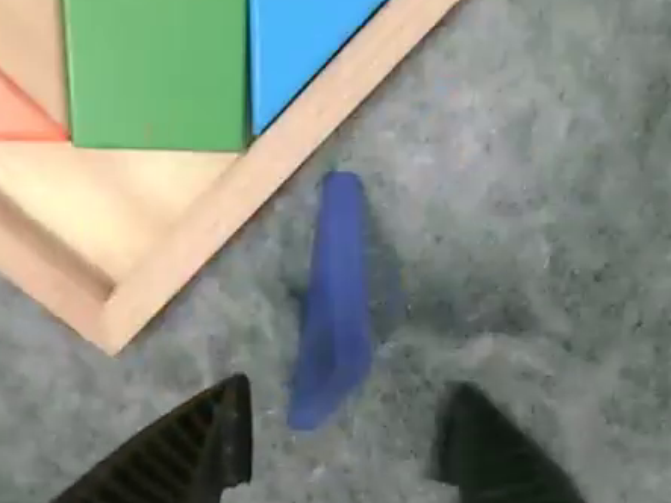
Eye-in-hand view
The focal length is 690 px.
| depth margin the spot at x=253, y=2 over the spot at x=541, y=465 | 37 millimeters |
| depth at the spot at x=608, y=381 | 194 millimeters |
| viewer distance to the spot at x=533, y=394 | 191 millimeters |
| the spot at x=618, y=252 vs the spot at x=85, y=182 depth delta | 32 millimeters |
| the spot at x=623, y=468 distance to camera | 205 millimeters |
